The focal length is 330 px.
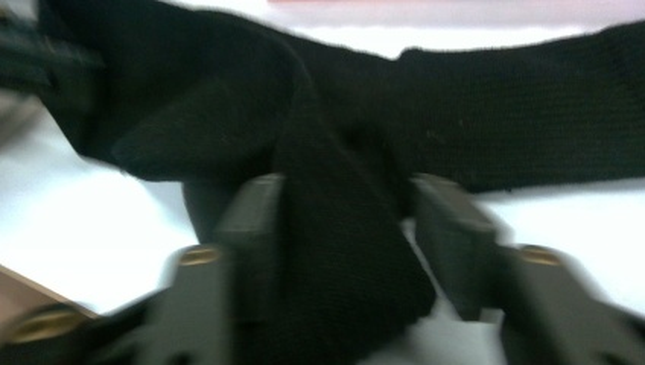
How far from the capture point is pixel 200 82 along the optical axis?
0.466 ft

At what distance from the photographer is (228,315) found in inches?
2.14

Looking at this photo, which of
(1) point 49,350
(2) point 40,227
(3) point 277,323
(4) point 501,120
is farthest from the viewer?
(2) point 40,227

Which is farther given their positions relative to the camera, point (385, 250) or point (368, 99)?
point (368, 99)

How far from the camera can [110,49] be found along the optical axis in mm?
138

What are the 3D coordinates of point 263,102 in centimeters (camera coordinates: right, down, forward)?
(-2.3, -3.1, 12.9)

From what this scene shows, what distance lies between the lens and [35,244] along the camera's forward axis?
14.4 centimetres

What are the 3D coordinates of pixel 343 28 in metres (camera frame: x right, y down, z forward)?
(0.012, -0.085, 0.182)

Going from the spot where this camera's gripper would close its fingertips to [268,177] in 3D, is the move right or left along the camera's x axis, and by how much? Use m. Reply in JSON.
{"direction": "left", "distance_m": 0.024}

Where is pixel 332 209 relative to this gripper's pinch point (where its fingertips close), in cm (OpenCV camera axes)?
(-0.6, 0.1, -2.0)

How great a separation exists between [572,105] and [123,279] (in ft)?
0.55

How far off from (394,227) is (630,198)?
0.08 metres

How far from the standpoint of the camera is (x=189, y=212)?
0.391ft

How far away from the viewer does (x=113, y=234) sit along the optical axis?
0.14 meters

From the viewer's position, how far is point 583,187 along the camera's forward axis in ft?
0.37

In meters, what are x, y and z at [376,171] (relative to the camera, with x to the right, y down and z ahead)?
(0.018, -0.004, 0.109)

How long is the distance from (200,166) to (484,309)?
9.4 centimetres

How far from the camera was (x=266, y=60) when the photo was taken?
0.14 m

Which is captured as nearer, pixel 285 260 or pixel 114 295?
pixel 285 260

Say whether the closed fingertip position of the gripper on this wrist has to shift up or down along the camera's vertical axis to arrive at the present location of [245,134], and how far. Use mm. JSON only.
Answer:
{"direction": "up", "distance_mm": 24}

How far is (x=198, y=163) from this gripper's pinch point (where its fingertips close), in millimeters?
53

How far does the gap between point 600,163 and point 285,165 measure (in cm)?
10.8

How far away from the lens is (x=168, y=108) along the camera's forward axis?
0.13 m

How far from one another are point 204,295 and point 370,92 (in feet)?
0.33

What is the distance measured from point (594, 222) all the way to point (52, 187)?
0.23m

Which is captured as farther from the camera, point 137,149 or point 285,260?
point 137,149

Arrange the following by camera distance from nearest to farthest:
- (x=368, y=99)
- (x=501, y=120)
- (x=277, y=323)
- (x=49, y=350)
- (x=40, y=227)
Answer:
(x=49, y=350) < (x=277, y=323) < (x=501, y=120) < (x=368, y=99) < (x=40, y=227)
